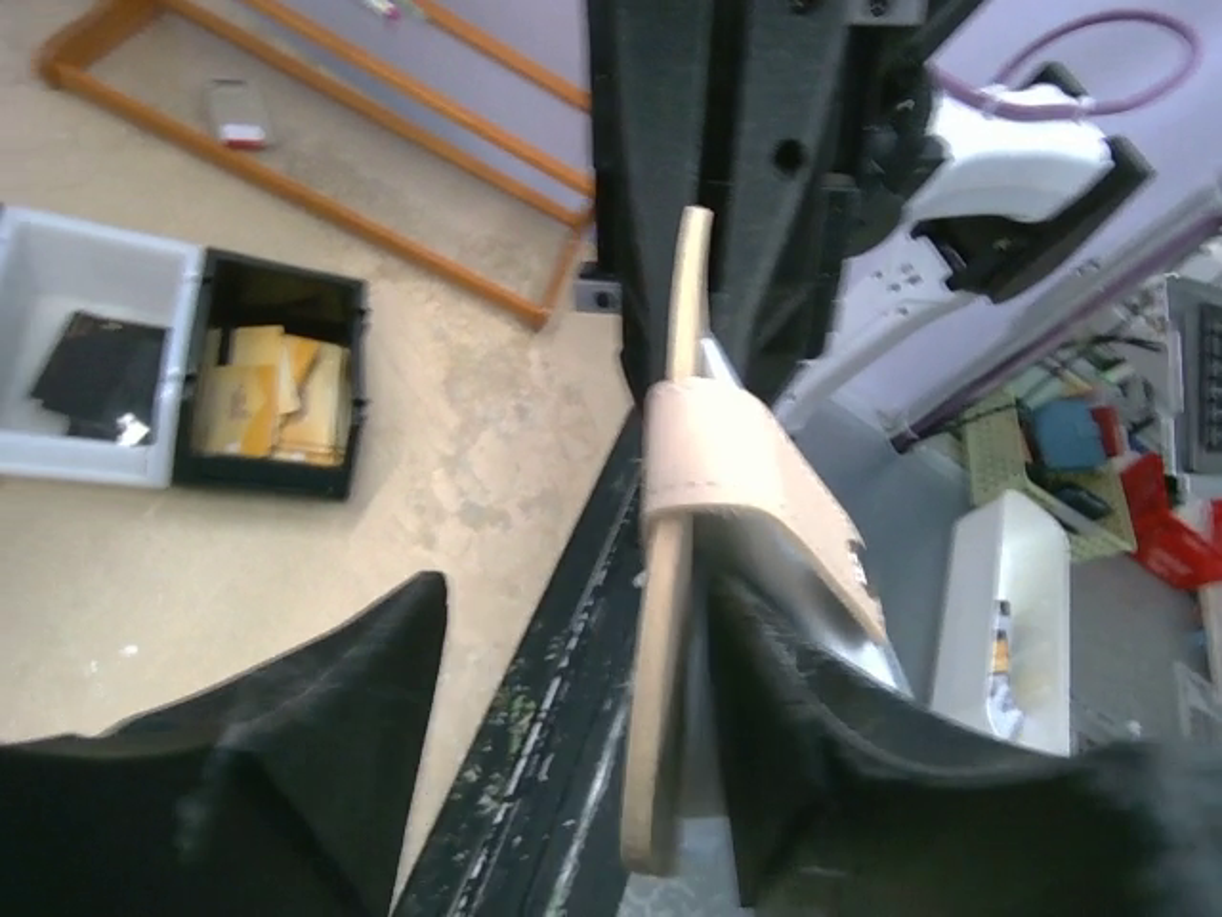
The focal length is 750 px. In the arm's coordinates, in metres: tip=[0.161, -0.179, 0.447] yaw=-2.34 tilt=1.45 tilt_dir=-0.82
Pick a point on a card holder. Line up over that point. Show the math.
Card holder: pixel (722, 447)
Going straight down, the gripper lands at: (579, 589)
Offset right in the picture ≈ 0.001 m
Offset up in the picture ≈ -0.002 m
Picture right, in the arm's axes = (cos(yaw), sin(yaw)) = (cos(-2.34), sin(-2.34)) = (-0.696, -0.718)
Picture up, in the arm's axes = (-sin(yaw), cos(yaw)) = (0.718, -0.696)
Move = offset right × picture right + offset up × picture up = 0.001 × (-0.696, -0.718) + (-0.002) × (0.718, -0.696) = (-0.002, 0.001) m
Target = tip + move = (0.161, -0.179) + (-0.002, 0.001) = (0.159, -0.178) m
Distance to move = √((-0.002)² + 0.001²) = 0.002 m
Lined up already (within 0.02 m)? 0.002 < 0.02, so yes
